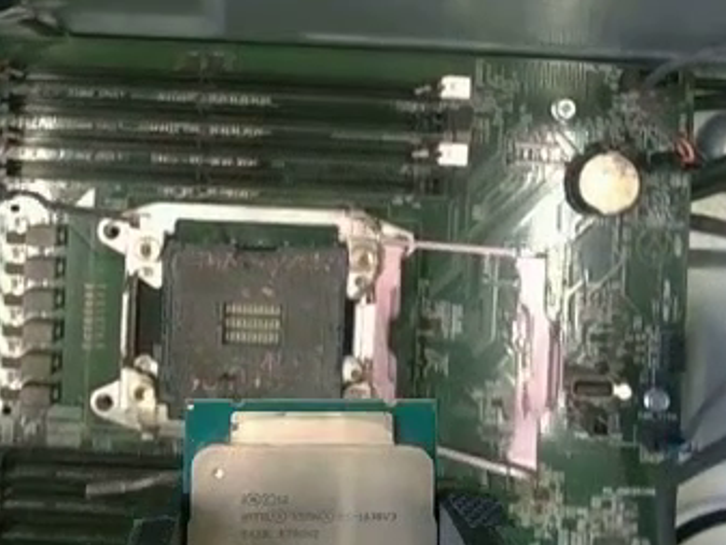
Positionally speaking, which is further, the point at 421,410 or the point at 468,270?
the point at 468,270

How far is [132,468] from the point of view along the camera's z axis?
27.8 cm

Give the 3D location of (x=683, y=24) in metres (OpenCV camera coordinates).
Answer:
(0.086, -0.067, 0.236)

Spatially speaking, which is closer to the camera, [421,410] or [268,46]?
[421,410]

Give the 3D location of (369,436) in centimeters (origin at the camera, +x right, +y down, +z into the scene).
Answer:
(0.1, 2.9, 15.8)

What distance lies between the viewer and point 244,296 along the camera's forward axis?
0.28 m

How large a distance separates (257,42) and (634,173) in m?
0.13

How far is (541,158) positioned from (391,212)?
53 millimetres

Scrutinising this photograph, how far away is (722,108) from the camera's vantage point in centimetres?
31.2

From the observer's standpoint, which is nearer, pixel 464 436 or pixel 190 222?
pixel 190 222

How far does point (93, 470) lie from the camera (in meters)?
0.28

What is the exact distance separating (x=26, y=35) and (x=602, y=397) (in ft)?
0.72

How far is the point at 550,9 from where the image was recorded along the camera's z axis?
0.729ft

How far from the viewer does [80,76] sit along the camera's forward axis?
0.27 metres

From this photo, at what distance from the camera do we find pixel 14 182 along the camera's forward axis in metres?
0.27

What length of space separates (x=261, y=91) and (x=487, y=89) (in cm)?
7.5

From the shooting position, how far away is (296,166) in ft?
0.91

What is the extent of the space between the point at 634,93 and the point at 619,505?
0.14m

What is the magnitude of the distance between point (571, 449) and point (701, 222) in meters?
0.09

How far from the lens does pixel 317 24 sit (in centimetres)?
25.0

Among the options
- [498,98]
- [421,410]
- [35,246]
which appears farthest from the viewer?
[498,98]

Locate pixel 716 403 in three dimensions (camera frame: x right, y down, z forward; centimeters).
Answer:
(12.2, 4.5, 31.9)

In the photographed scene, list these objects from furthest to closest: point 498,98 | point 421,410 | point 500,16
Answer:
point 498,98
point 500,16
point 421,410
